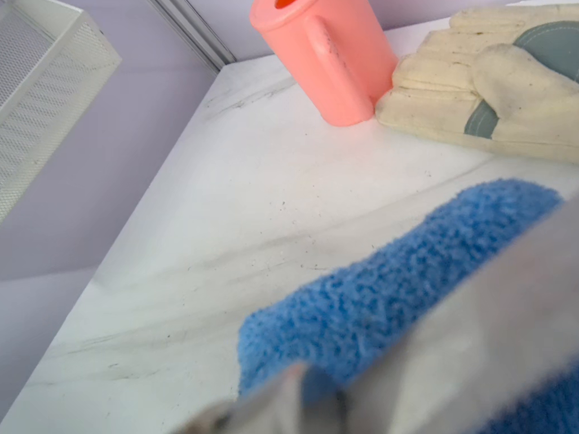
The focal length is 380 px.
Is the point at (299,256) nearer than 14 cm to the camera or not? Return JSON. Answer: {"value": false}
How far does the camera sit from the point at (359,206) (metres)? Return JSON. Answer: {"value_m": 0.318}
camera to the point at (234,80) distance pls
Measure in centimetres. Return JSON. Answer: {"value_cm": 61.0}
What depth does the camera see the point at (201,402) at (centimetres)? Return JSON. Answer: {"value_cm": 32.2}
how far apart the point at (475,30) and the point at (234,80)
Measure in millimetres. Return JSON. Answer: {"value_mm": 389}
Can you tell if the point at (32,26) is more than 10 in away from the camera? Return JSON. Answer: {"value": true}
